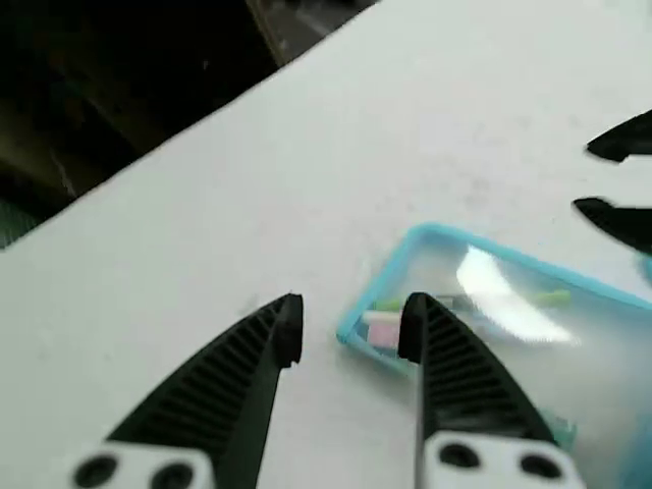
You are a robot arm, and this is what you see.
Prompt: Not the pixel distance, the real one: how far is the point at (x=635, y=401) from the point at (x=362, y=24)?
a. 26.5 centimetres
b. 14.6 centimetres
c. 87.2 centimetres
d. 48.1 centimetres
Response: d. 48.1 centimetres

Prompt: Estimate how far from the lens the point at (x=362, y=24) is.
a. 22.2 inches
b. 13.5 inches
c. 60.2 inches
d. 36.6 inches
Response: a. 22.2 inches

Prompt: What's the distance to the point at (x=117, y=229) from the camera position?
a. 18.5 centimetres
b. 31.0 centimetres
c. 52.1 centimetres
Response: c. 52.1 centimetres

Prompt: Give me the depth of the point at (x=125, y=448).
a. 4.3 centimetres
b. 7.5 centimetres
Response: b. 7.5 centimetres

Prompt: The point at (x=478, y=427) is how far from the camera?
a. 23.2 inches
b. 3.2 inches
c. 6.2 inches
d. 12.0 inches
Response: b. 3.2 inches

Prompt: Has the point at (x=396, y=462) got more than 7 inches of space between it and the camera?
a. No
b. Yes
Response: b. Yes

